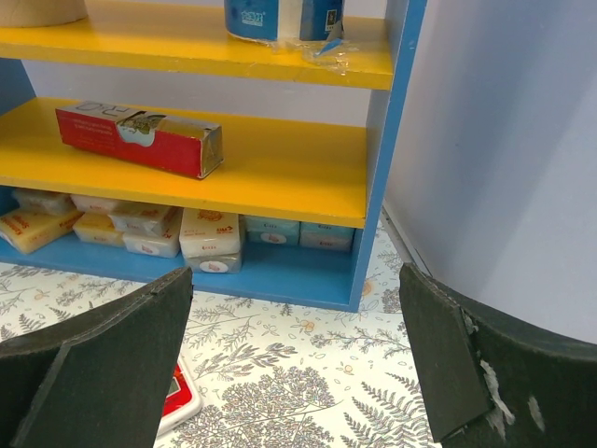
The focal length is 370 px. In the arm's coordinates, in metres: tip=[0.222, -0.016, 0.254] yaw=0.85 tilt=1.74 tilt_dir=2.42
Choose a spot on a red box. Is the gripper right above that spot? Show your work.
Red box: at (179, 145)
Spot straight below the gripper: below the image
Offset right in the image: about -0.117 m
Offset up in the image: about 0.234 m
Image right, in the arm's axes = (cos(yaw), sin(yaw)) = (cos(0.85), sin(0.85)) = (0.660, 0.751)
Image up, in the arm's axes = (-sin(yaw), cos(yaw)) = (-0.751, 0.660)
Move = offset right * image right + offset up * image up = -0.117 * (0.660, 0.751) + 0.234 * (-0.751, 0.660) = (-0.253, 0.067) m
New position = tip + move = (0.222, -0.016) + (-0.253, 0.067) = (-0.031, 0.051) m
Length of the move = sqrt((-0.253)^2 + 0.067^2) = 0.262 m
Lined up (within 0.02 m)? 0.262 >= 0.02, so no
